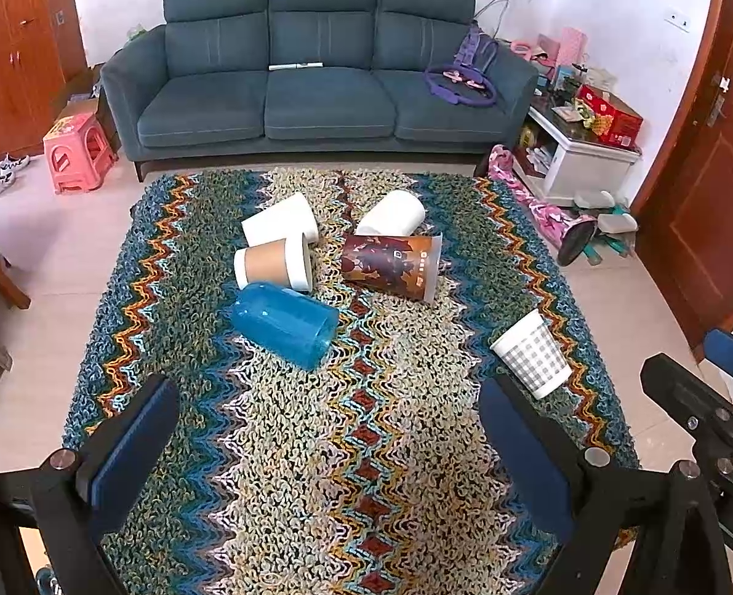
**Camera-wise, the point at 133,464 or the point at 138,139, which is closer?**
The point at 133,464.

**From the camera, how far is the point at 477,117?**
Roughly 61.3 inches.

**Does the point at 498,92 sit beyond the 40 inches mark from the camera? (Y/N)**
Y.

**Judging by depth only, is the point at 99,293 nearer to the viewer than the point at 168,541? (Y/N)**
N.

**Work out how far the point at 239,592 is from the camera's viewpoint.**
Roughly 9.6 inches.

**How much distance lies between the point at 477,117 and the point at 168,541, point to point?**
Roughly 71.1 inches.

